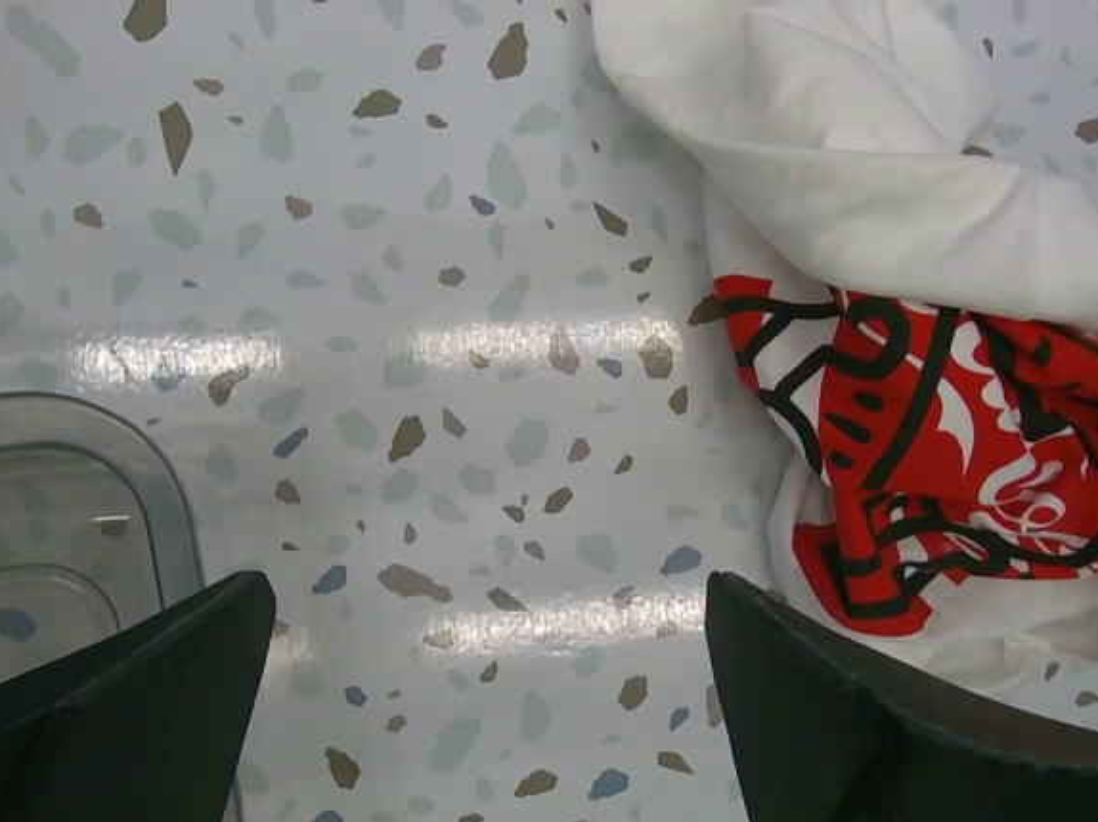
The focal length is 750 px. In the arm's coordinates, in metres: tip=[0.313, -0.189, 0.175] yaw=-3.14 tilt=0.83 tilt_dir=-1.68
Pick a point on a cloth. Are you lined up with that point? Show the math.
Cloth: pixel (921, 310)
Spot straight below the gripper: (451, 516)
Error right in the image ≈ 0.152 m
Error up in the image ≈ 0.076 m
Image right, in the arm's axes = (cos(yaw), sin(yaw)) = (cos(-3.14), sin(-3.14)) = (-1.000, -0.002)
Image up, in the arm's axes = (-sin(yaw), cos(yaw)) = (0.002, -1.000)
Move = error right × image right + error up × image up = 0.152 × (-1.000, -0.002) + 0.076 × (0.002, -1.000) = (-0.152, -0.076) m
Target = tip + move = (0.313, -0.189) + (-0.152, -0.076) = (0.161, -0.265) m
Length of the move = √((-0.152)² + (-0.076)²) = 0.170 m
Lined up (within 0.02 m)? 0.170 ≥ 0.02, so no
